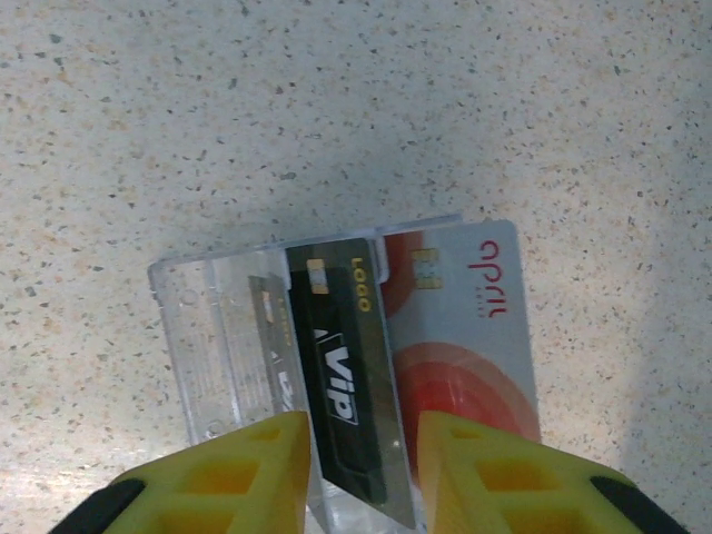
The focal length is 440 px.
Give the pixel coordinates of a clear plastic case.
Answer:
(213, 335)

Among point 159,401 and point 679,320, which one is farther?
point 679,320

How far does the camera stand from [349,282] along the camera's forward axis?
0.125m

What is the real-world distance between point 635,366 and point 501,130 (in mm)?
153

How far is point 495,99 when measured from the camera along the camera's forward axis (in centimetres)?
21.6

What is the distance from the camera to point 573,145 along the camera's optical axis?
0.742 feet

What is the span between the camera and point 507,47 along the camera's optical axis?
215mm

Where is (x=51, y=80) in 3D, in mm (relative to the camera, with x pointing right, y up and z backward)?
(-127, 79, -179)

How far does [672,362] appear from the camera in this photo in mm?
248

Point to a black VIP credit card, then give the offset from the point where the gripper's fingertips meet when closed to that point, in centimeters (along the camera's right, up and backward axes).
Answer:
(339, 356), offset (-0.7, 0.8, -4.2)

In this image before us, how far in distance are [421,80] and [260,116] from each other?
3.08 inches

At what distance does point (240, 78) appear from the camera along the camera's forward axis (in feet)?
0.633

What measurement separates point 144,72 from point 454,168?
147 millimetres

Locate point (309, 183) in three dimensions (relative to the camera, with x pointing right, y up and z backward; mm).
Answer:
(-22, 41, -202)

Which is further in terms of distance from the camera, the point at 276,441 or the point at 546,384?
the point at 546,384

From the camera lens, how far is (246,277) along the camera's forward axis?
20.0cm

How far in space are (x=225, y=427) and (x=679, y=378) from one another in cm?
25.4

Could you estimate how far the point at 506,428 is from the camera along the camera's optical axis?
113mm

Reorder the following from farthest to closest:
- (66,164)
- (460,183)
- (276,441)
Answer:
1. (460,183)
2. (66,164)
3. (276,441)
